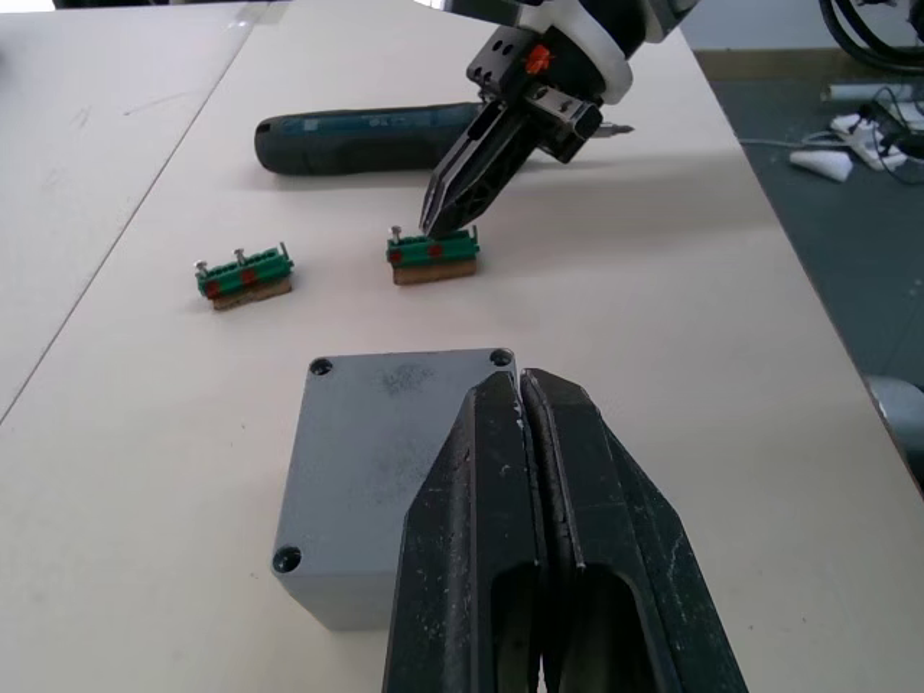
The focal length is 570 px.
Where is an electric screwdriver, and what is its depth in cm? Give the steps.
Pixel: (377, 136)
Edges: (365, 110), (369, 172)
Span in pixels = sqrt((369 - 365)**2 + (172 - 110)**2) = 62 px
Actual span ~ 3.7 cm
Depth = focal length * actual span / span in pixels = 570 * 3.7 / 62 = 34.0 cm
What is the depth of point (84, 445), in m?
0.255
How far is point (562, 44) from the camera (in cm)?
24.5
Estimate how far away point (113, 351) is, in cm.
28.9
